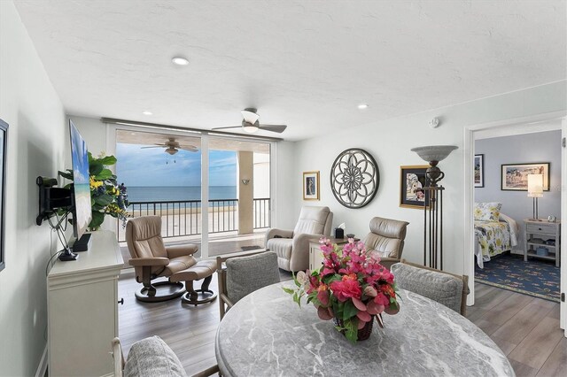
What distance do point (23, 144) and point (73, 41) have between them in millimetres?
791

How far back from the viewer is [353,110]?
12.1 ft

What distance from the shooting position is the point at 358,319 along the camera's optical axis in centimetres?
113

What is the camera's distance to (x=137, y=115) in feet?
12.7

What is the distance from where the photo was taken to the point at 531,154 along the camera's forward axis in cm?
546

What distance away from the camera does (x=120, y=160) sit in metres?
4.34

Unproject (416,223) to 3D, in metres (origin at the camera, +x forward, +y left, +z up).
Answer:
(3.84, -1.82, -0.48)

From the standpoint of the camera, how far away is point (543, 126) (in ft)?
15.2

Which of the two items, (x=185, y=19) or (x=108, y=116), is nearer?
(x=185, y=19)

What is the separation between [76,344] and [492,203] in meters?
6.83

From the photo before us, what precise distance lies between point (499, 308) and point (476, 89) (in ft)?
8.02

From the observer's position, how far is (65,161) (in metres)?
3.73

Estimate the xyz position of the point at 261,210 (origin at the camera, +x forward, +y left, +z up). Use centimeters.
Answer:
(783, 61, -61)

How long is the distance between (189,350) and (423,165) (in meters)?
3.45

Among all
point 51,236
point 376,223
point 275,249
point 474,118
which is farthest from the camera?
point 275,249

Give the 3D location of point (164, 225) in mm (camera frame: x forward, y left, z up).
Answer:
(7375, 3132, -966)

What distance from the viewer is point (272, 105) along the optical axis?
3428mm

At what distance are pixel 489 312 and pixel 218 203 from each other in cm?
579

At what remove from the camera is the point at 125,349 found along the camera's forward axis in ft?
7.86

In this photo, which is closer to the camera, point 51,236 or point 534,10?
point 534,10

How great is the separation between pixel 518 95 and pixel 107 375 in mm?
4357

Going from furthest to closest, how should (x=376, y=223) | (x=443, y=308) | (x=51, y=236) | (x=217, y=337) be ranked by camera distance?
(x=376, y=223) > (x=51, y=236) > (x=443, y=308) > (x=217, y=337)

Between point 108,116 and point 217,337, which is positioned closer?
point 217,337
